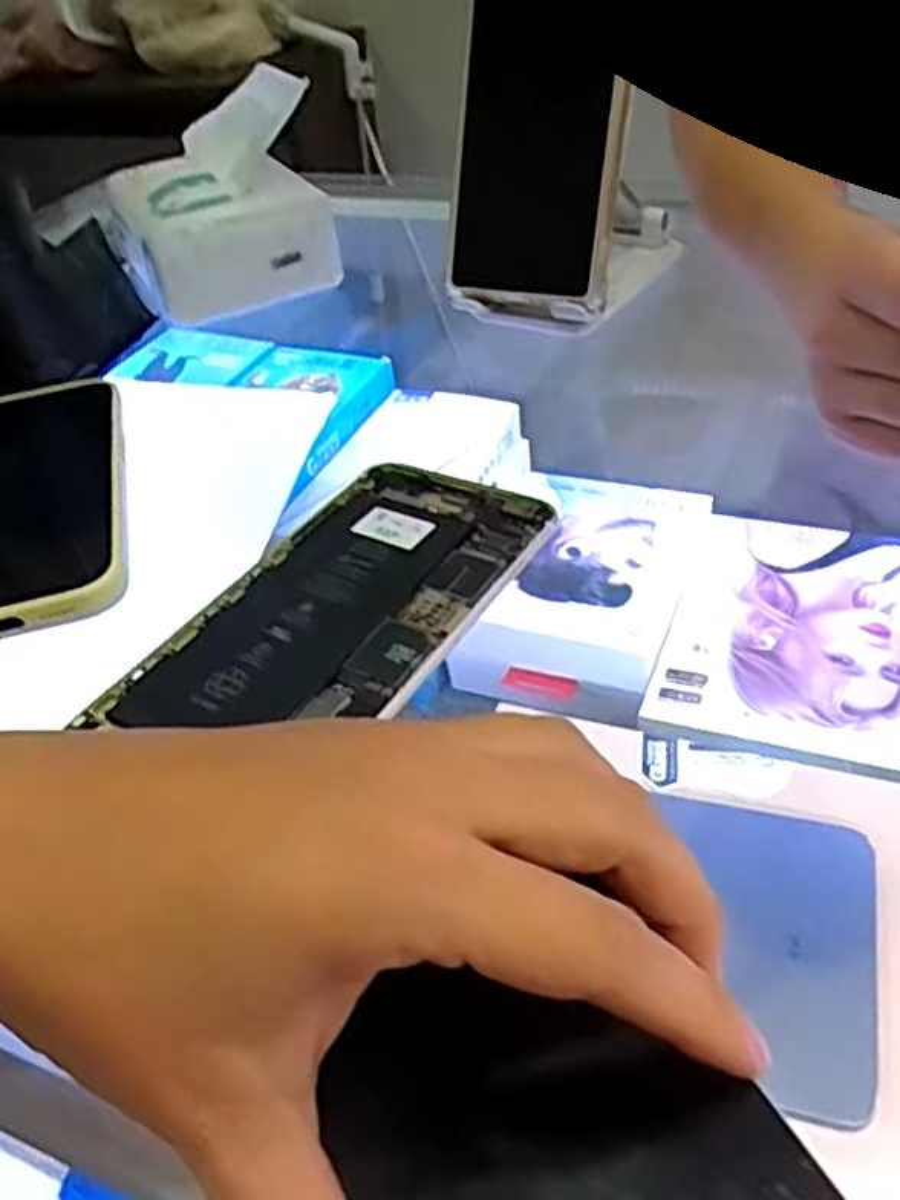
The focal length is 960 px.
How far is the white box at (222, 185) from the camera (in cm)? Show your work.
Edge pixels: (258, 64), (318, 292)
Real size ~ 12.4 cm
Size in pixels = sqrt((318 - 258)**2 + (292 - 64)**2) = 236 px
Distance from the camera = focal length * real size / size in pixels = 960 * 12.4 / 236 = 50.4 cm
